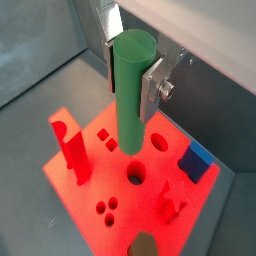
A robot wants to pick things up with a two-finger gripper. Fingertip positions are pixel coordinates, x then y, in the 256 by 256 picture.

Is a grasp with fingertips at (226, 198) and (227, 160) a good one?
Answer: No

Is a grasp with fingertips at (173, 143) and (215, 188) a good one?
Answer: Yes

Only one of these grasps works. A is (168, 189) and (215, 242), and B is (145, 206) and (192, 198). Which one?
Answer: B

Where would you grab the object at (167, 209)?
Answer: [[156, 183], [185, 221]]

